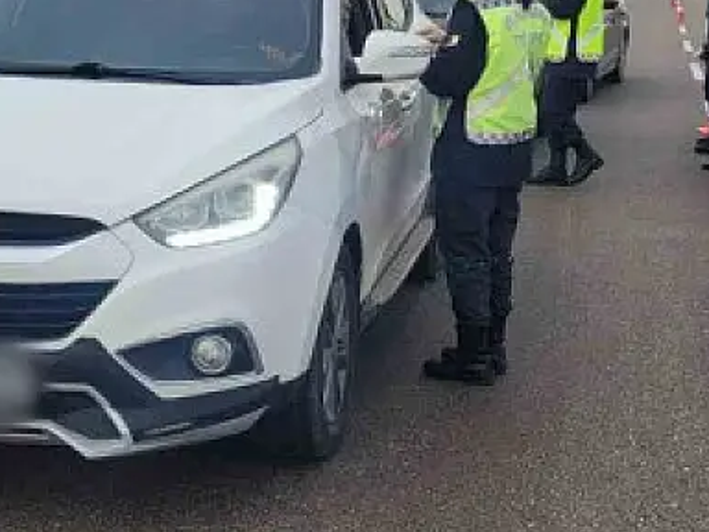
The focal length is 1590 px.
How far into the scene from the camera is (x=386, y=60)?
17.6ft

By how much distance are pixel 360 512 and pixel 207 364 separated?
2.40 feet

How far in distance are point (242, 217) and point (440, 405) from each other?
1676 mm

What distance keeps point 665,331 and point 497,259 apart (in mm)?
1285

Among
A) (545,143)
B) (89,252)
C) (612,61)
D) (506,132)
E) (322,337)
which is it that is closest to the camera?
(89,252)

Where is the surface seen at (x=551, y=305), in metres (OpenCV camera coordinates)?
(0.93, 0.19, 7.59)

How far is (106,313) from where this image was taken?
164 inches

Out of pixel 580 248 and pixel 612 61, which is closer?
pixel 580 248

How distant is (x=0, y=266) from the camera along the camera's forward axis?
412cm

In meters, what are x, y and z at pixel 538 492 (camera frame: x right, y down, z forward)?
(0.57, 0.71, 4.97)

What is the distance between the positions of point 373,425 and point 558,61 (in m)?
5.71

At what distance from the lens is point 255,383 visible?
4.46 metres

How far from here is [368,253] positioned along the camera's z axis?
18.3ft

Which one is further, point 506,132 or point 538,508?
point 506,132

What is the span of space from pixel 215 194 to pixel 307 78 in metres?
0.93

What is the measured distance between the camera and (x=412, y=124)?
6.57 meters

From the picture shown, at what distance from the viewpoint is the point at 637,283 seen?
812cm

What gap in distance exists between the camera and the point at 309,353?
15.3 ft

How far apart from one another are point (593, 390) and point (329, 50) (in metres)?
1.73

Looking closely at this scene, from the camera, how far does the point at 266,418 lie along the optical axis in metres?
4.80

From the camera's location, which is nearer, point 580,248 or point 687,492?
point 687,492

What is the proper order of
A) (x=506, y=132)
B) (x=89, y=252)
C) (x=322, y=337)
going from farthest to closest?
(x=506, y=132)
(x=322, y=337)
(x=89, y=252)

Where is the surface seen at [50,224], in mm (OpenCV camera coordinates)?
(-800, -110, 4171)
